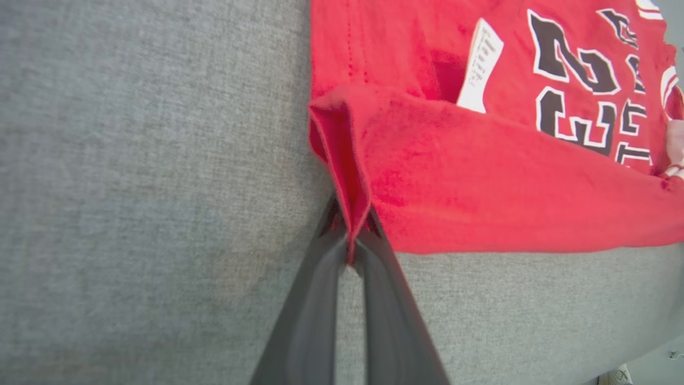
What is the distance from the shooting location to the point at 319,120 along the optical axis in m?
0.085

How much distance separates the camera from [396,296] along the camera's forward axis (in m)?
0.063

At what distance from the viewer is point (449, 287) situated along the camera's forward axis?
116mm

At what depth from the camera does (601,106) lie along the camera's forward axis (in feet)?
0.523

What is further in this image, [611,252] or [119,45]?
[611,252]

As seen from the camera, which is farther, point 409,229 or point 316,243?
point 409,229

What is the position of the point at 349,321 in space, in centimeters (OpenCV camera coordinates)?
(0.3, 5.3, 9.8)

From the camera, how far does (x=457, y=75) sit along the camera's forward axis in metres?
0.118

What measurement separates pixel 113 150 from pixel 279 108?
5.0 cm

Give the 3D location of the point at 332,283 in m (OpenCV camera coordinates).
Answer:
(-0.002, 0.026, 0.067)

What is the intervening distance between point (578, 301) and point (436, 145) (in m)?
0.155

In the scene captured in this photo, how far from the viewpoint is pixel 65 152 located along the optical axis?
6.7 centimetres

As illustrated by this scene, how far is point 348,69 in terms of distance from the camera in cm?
9.9

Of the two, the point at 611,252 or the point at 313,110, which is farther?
the point at 611,252

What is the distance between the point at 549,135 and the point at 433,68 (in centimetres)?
7.7

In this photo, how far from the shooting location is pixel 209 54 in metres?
0.082

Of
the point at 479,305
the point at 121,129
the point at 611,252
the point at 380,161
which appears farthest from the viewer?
the point at 611,252

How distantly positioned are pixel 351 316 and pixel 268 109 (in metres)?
0.082

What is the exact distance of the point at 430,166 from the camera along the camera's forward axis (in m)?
0.108

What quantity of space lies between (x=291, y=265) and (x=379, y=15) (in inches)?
4.05

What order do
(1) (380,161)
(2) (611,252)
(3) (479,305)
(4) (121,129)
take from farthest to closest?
1. (2) (611,252)
2. (3) (479,305)
3. (1) (380,161)
4. (4) (121,129)

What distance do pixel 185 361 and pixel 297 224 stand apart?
5.4 centimetres

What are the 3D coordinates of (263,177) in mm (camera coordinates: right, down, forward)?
(-26, -2, 87)
